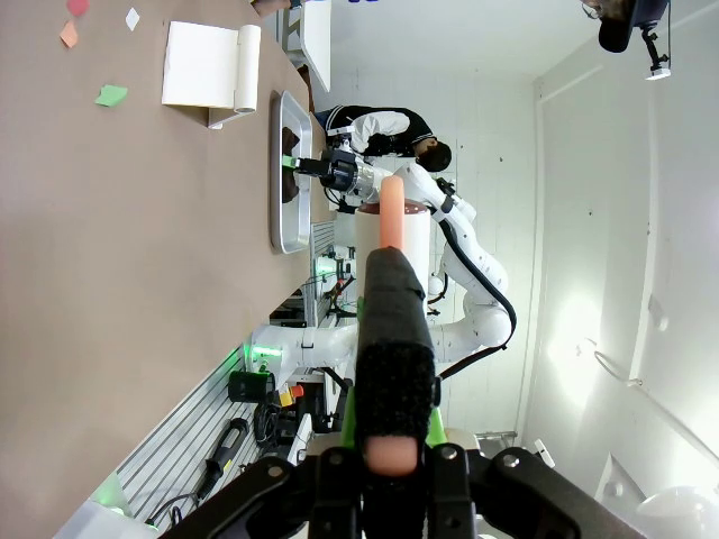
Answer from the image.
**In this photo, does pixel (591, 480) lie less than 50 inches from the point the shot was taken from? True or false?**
false

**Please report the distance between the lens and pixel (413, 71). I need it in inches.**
161.2 inches

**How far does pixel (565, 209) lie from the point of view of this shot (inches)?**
134.4 inches

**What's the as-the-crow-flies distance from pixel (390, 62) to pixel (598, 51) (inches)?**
86.3 inches

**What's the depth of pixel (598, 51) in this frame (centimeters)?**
243.5 centimeters

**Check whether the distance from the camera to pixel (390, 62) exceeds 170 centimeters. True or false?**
true

